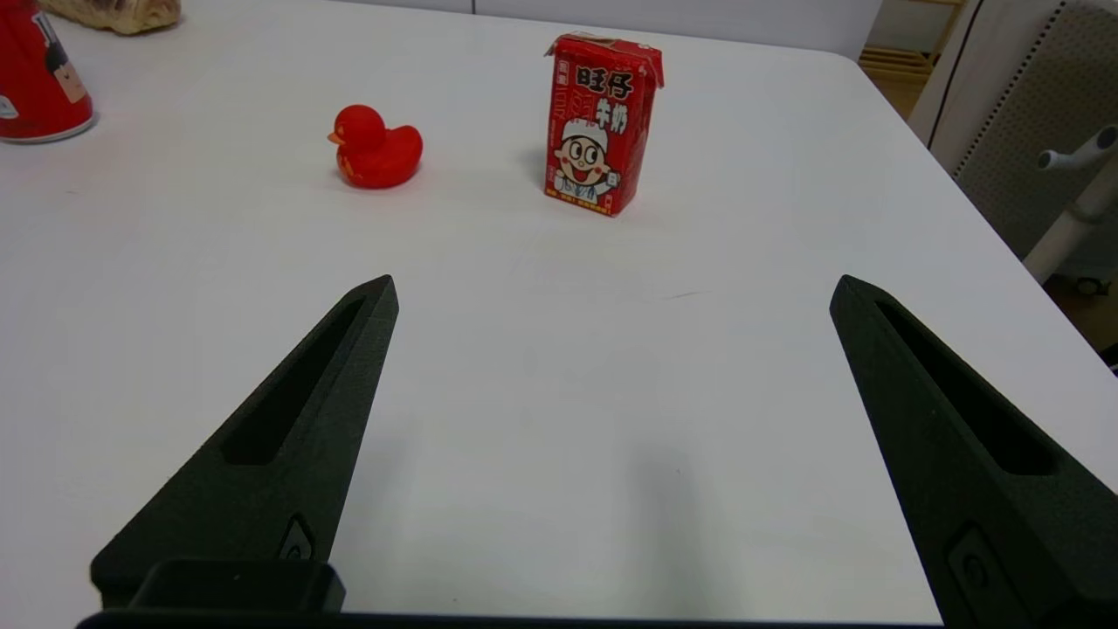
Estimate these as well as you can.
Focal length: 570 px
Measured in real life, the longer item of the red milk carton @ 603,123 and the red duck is the red milk carton.
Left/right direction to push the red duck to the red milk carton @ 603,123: right.
